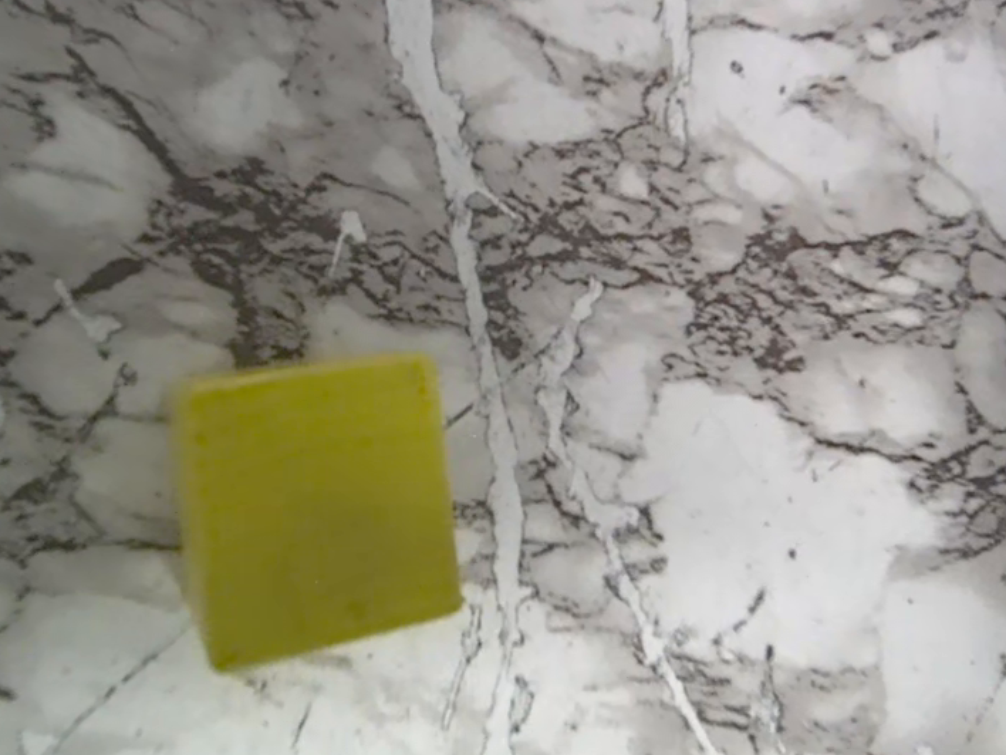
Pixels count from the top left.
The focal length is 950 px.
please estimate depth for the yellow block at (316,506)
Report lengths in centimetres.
10.9 cm
